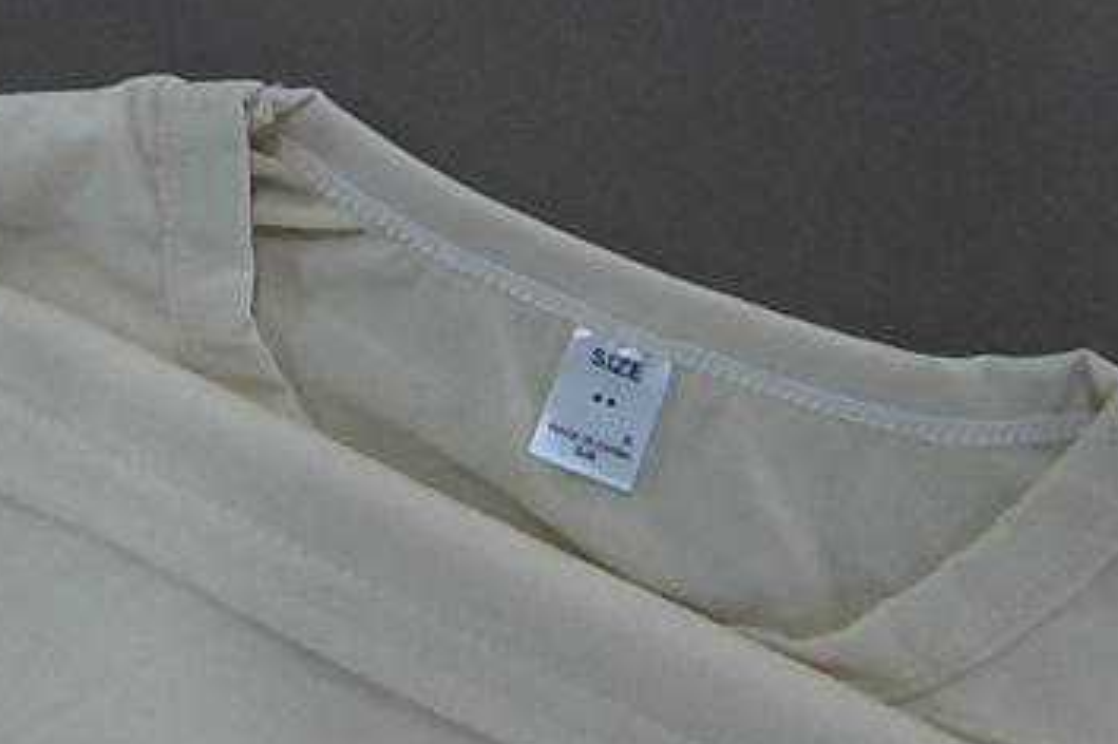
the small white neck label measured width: 2 cm
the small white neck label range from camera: 28 cm
